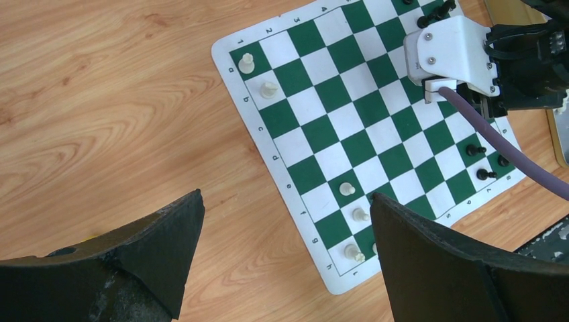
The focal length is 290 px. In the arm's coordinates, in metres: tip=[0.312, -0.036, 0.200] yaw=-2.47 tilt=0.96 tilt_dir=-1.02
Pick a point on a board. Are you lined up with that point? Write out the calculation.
Board: pixel (346, 127)
Where the gripper would land if it went straight down: (259, 187)
Offset right in the image ≈ 0.105 m
Offset up in the image ≈ 0.074 m
Image right, in the arm's axes = (cos(yaw), sin(yaw)) = (cos(-2.47), sin(-2.47)) = (-0.783, -0.622)
Image up, in the arm's axes = (-sin(yaw), cos(yaw)) = (0.622, -0.783)
Move = offset right * image right + offset up * image up = 0.105 * (-0.783, -0.622) + 0.074 * (0.622, -0.783) = (-0.036, -0.123) m
Target = tip + move = (0.312, -0.036) + (-0.036, -0.123) = (0.276, -0.159) m
Length of the move = sqrt((-0.036)^2 + (-0.123)^2) = 0.128 m
Lined up (within 0.02 m)? 0.128 >= 0.02, so no
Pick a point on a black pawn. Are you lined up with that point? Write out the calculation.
Black pawn: pixel (473, 150)
Where the gripper would land if it went straight down: (259, 187)
Offset right in the image ≈ 0.285 m
Offset up in the image ≈ 0.050 m
Image right, in the arm's axes = (cos(yaw), sin(yaw)) = (cos(-2.47), sin(-2.47)) = (-0.783, -0.622)
Image up, in the arm's axes = (-sin(yaw), cos(yaw)) = (0.622, -0.783)
Move = offset right * image right + offset up * image up = 0.285 * (-0.783, -0.622) + 0.050 * (0.622, -0.783) = (-0.192, -0.216) m
Target = tip + move = (0.312, -0.036) + (-0.192, -0.216) = (0.120, -0.252) m
Length of the move = sqrt((-0.192)^2 + (-0.216)^2) = 0.289 m
Lined up (within 0.02 m)? 0.289 >= 0.02, so no
